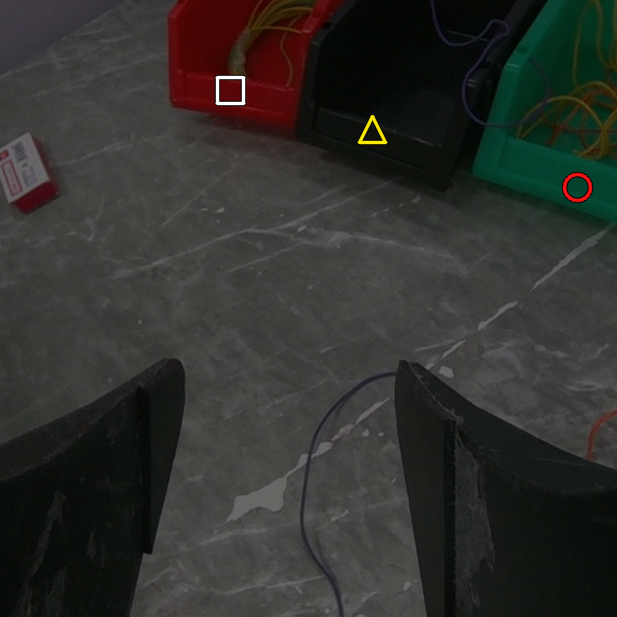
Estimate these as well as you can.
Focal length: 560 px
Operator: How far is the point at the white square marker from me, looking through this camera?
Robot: 0.421 m
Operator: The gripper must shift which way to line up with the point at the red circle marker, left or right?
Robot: right
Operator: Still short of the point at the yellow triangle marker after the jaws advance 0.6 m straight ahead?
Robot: no
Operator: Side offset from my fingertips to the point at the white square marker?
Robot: 0.055 m left
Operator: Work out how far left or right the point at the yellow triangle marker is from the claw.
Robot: 0.046 m right
